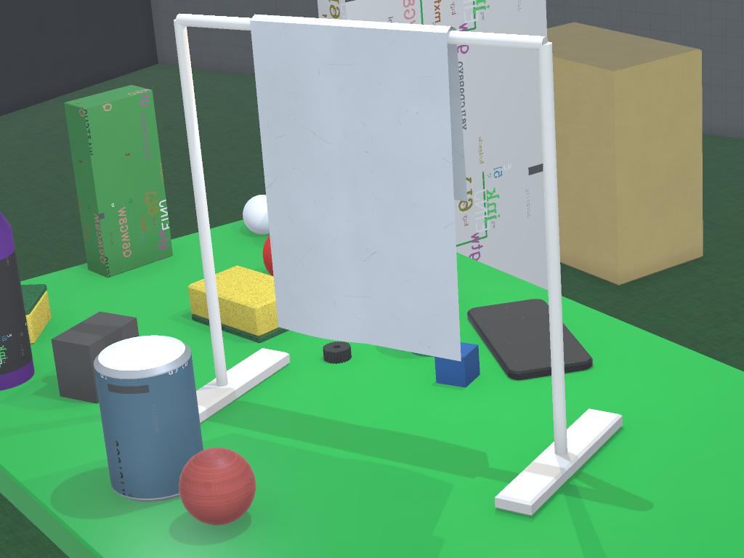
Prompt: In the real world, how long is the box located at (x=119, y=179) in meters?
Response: around 0.19 metres

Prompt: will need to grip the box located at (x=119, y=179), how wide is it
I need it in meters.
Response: around 0.09 metres

